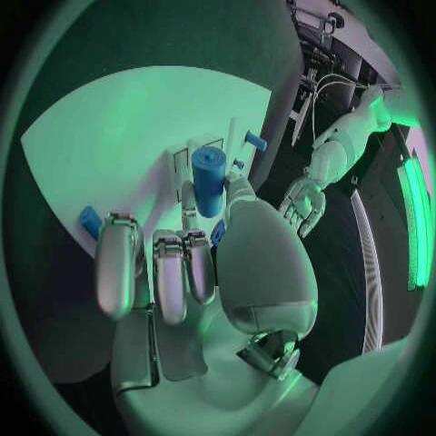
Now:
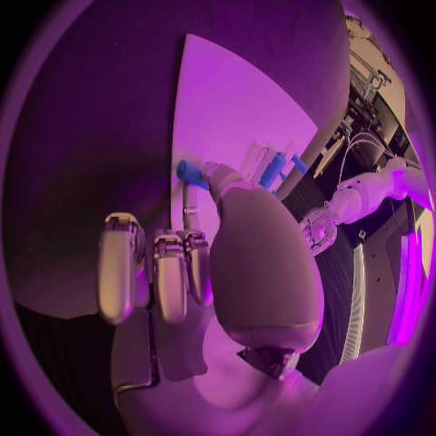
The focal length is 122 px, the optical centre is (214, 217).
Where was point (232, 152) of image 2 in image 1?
[137, 181]
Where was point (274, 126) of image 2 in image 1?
[189, 115]
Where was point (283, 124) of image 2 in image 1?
[205, 106]
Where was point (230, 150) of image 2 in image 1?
[131, 182]
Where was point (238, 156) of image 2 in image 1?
[150, 180]
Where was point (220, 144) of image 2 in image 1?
[113, 186]
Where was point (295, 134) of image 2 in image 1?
[236, 109]
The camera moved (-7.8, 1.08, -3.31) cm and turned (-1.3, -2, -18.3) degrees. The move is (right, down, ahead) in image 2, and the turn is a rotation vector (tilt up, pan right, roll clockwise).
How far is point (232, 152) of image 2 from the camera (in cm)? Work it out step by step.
Match in image 1: (137, 181)
Lens distortion: too large to triangulate
Estimated depth ~ 13.5 cm
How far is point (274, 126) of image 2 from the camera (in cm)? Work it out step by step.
Match in image 1: (189, 115)
Lens distortion: too large to triangulate
Estimated depth ~ 14.0 cm
